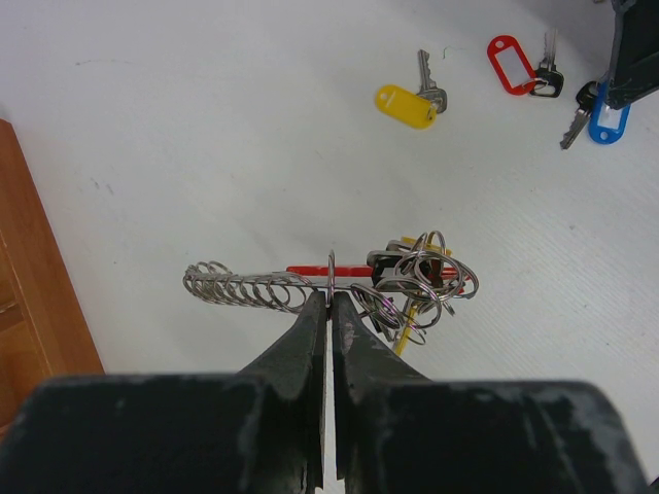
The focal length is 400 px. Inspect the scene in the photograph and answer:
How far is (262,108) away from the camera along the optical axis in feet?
1.068

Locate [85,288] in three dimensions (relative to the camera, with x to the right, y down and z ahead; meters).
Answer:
(-0.215, 0.037, 0.342)

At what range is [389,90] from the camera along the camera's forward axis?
306 mm

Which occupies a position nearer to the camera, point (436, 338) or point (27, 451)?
point (27, 451)

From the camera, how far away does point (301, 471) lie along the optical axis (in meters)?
0.061

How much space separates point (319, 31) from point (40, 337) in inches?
12.50

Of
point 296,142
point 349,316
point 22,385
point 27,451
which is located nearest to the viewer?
point 27,451

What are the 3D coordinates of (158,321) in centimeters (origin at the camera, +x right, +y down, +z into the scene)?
(-14.7, 6.2, 33.0)

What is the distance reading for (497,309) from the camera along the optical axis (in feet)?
0.939

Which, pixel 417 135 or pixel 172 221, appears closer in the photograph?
pixel 417 135

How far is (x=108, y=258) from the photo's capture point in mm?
340

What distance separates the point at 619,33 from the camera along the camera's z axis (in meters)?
0.223

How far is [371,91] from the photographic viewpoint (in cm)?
31.1

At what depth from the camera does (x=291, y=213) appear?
316mm

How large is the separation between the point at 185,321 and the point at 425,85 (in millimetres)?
265

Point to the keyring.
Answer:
(412,283)

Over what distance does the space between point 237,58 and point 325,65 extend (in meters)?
0.076
